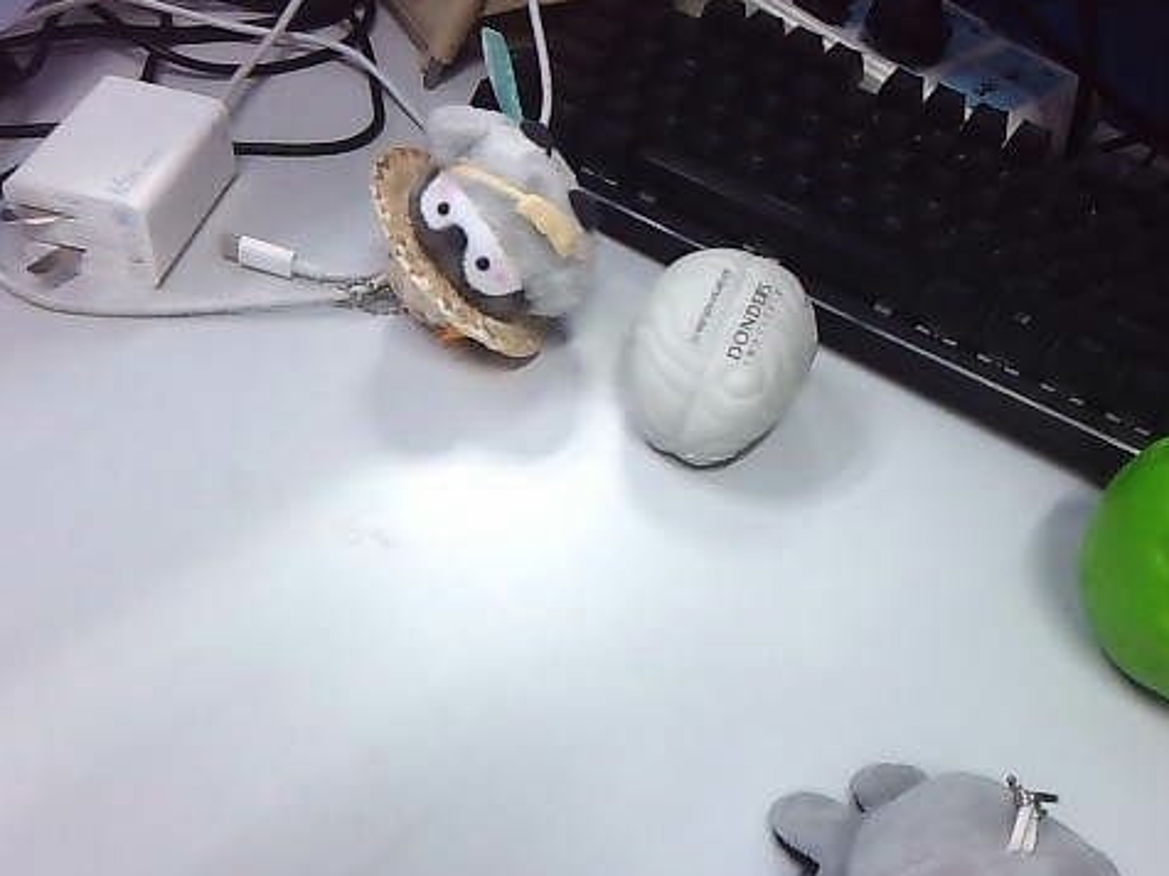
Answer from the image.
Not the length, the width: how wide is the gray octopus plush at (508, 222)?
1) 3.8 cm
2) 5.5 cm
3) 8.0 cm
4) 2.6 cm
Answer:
2
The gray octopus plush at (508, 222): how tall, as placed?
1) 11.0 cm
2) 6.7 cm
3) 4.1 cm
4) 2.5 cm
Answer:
2
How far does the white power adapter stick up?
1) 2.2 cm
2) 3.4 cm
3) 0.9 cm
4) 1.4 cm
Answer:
2
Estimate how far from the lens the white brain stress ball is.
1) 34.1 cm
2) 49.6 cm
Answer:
1
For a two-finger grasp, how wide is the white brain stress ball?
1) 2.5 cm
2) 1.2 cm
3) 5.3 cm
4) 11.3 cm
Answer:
3
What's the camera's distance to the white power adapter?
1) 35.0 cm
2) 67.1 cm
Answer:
1
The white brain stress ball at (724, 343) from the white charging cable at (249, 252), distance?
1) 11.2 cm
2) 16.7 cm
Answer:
2
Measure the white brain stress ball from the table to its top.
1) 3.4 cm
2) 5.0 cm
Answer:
2
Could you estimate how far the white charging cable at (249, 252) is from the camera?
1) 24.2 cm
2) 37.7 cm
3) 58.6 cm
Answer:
2
